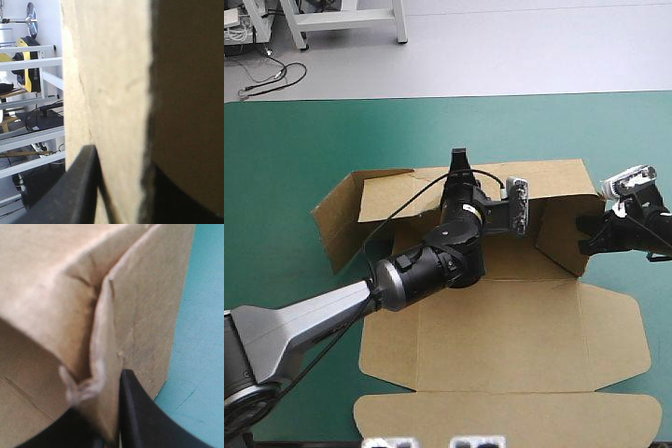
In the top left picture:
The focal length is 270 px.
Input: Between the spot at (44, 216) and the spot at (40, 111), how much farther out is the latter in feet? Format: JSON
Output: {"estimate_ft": 11.2}
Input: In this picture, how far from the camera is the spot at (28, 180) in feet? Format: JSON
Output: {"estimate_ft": 8.7}
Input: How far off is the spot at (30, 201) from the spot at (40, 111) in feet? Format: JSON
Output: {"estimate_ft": 3.9}
